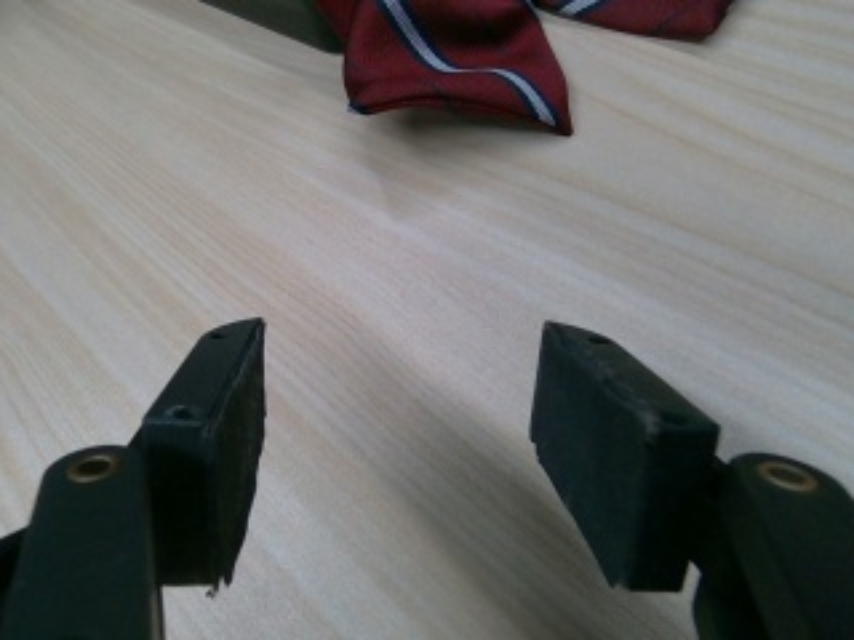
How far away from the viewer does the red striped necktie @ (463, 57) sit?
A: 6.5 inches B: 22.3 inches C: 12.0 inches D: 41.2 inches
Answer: A
